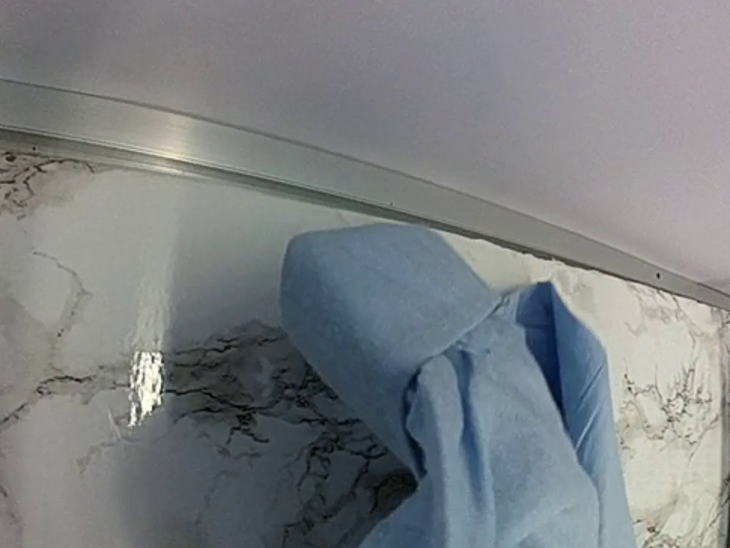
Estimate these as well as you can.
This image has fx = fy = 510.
> Camera-to-surface at column 678, row 145 range? Reply in plain English.
Somewhere near 0.210 meters.
> Find the real distance, not the image one, between the surface at column 699, row 307 and the surface at column 619, row 345. Reply in plain English.
Close to 0.197 meters.
> In three-dimensional space, how far apart are the surface at column 678, row 145 and the surface at column 66, row 271? Reply in plain English.
About 0.264 meters.
> What depth does the camera see the surface at column 328, row 57 at? Reply in plain English.
Roughly 0.166 meters from the viewpoint.
